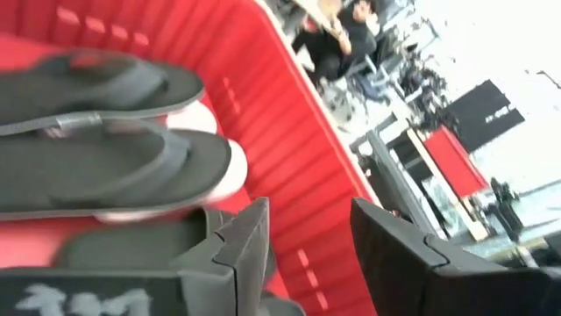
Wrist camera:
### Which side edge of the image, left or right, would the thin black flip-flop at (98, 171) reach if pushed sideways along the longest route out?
right

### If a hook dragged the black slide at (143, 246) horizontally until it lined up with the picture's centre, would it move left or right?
right

